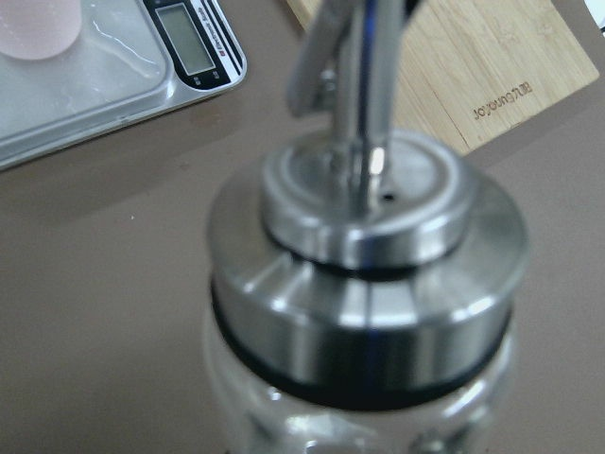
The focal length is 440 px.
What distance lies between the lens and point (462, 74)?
36.9cm

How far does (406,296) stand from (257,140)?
0.18 metres

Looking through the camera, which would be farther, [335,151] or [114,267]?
[114,267]

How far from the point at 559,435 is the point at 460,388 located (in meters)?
0.17

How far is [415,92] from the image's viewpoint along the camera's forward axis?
13.91 inches

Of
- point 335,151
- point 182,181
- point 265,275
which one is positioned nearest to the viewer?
point 265,275

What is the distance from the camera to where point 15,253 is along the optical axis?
0.27m

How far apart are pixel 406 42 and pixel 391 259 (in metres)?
0.24

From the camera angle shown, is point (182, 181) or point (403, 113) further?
point (403, 113)

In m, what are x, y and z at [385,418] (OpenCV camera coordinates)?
(0.045, 0.105, 0.239)

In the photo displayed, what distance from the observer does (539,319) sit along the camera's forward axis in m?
0.35

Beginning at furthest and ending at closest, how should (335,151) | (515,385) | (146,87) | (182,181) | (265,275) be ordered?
(515,385)
(182,181)
(146,87)
(335,151)
(265,275)

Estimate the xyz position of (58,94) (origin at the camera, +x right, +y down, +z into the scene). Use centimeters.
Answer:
(-14.8, -7.9, 26.3)

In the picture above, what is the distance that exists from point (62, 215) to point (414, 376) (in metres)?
0.24

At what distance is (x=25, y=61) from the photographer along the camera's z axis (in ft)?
0.86

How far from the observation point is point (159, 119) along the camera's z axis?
1.029 ft

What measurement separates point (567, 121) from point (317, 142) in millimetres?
304

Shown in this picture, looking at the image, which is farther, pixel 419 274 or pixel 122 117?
pixel 122 117

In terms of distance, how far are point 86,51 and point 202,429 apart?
24.8 centimetres

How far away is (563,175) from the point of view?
1.285 ft

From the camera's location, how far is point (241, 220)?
22.2 centimetres

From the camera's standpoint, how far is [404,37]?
1.190 feet

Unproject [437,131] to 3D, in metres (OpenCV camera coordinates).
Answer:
(0.107, -0.075, 0.350)
